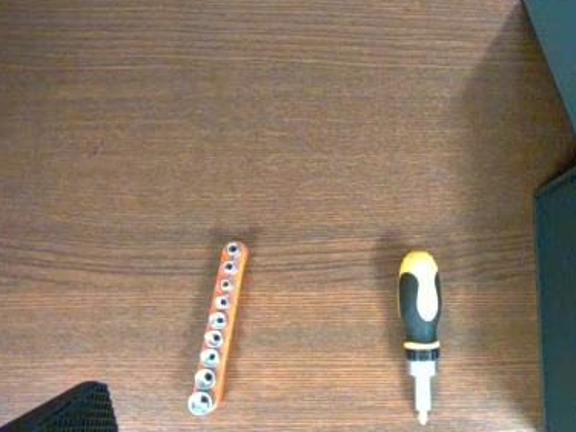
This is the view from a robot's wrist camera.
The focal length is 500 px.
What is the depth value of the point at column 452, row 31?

Maybe 39.5 cm.

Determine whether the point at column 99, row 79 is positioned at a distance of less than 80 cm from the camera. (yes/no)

yes

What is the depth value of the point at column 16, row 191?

About 40.6 cm.

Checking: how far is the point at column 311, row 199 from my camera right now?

Maybe 38.2 cm.

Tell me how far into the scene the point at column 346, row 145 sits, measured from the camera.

38.7 cm or so.

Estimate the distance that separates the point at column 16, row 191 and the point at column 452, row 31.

approx 36.2 cm

